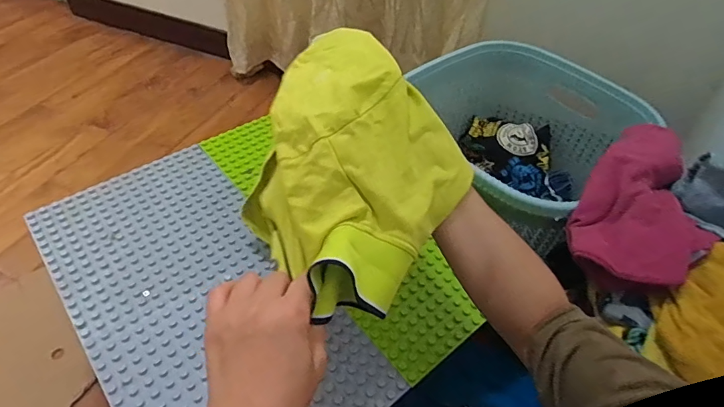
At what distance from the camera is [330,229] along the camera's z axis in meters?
0.369

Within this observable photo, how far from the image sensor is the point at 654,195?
2.012 feet

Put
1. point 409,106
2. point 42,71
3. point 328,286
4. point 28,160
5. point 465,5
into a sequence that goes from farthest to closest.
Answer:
point 42,71 → point 28,160 → point 465,5 → point 409,106 → point 328,286

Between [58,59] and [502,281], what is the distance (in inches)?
59.34

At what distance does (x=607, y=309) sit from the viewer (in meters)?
0.579

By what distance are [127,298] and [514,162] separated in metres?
0.757

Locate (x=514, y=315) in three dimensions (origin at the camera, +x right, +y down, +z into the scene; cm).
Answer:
(14.3, 10.5, 42.1)

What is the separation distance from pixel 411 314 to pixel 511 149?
0.540 metres

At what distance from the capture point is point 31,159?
3.655ft

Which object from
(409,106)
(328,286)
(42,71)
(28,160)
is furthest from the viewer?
(42,71)

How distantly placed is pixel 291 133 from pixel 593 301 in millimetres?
501

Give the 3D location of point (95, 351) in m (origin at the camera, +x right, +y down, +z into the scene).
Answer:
(-0.294, 0.163, 0.509)

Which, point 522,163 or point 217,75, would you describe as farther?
point 217,75

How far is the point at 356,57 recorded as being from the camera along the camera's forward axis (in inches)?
16.49

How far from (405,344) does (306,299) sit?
0.261 m

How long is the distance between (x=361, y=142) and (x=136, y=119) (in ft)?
3.367

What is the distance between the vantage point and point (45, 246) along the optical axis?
23.55 inches

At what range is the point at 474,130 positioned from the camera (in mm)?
1010

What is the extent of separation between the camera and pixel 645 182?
627 mm

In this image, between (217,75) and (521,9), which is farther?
(217,75)

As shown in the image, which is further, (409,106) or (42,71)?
(42,71)

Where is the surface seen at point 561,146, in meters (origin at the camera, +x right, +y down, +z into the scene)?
(0.445, -0.126, 0.992)

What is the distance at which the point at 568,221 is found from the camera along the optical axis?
637mm
